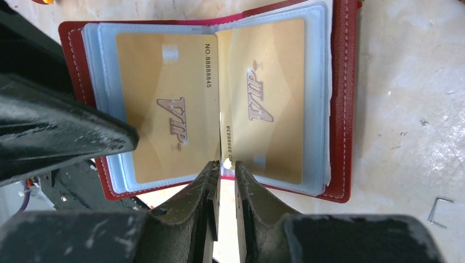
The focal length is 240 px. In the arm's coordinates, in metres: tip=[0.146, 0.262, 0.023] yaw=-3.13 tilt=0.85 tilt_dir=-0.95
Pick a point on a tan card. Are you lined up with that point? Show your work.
Tan card: pixel (168, 62)
Where the gripper would land if lowered straight down: (232, 162)
Gap right in the image ≈ -0.022 m
Gap up in the image ≈ 0.061 m
Image right, in the arm's axes = (cos(yaw), sin(yaw)) = (cos(-3.13), sin(-3.13)) = (-1.000, -0.012)
Image up, in the arm's axes = (-sin(yaw), cos(yaw)) = (0.012, -1.000)
Move = gap right · image right + gap up · image up = -0.022 · (-1.000, -0.012) + 0.061 · (0.012, -1.000) = (0.023, -0.061) m
New position = tip + move = (0.146, 0.262) + (0.023, -0.061) = (0.169, 0.201) m
Length of the move = √(0.023² + (-0.061)²) = 0.065 m
Lined up (within 0.02 m)? 0.065 ≥ 0.02, so no
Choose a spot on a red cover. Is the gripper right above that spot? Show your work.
Red cover: pixel (336, 194)
Where the gripper would land if lowered straight down: (232, 162)
Gap right in the image ≈ 0.064 m
Gap up in the image ≈ -0.005 m
Image right, in the arm's axes = (cos(yaw), sin(yaw)) = (cos(-3.13), sin(-3.13)) = (-1.000, -0.012)
Image up, in the arm's axes = (-sin(yaw), cos(yaw)) = (0.012, -1.000)
Move = gap right · image right + gap up · image up = 0.064 · (-1.000, -0.012) + (-0.005) · (0.012, -1.000) = (-0.064, 0.004) m
New position = tip + move = (0.146, 0.262) + (-0.064, 0.004) = (0.082, 0.266) m
Length of the move = √((-0.064)² + 0.004²) = 0.064 m
Lined up (within 0.02 m)? 0.064 ≥ 0.02, so no
